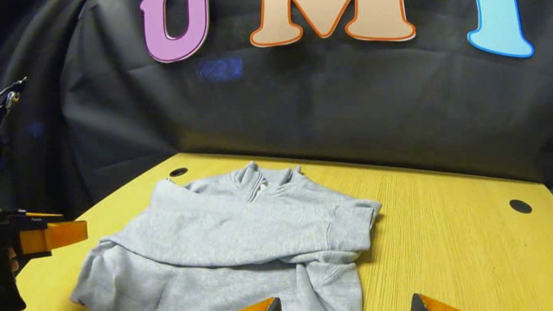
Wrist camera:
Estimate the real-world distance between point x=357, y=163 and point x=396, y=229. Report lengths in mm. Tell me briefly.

Somewhere around 287 mm.

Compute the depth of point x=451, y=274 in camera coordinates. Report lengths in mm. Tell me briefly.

Approximately 248 mm.

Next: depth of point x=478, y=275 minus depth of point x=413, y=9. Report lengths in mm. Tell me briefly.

-225 mm, approximately.

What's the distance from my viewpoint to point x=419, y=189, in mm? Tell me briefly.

It's about 475 mm away.

